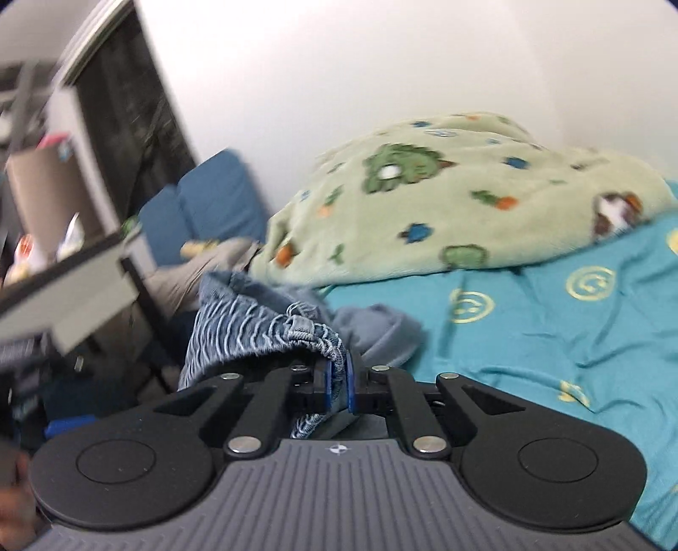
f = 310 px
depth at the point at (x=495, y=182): 20.2 in
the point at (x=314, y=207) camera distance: 27.8 in
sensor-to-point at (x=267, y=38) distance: 38.8 in
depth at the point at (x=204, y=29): 39.3 in
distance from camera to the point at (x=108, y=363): 40.3 in
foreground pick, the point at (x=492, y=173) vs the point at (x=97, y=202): the point at (x=492, y=173)
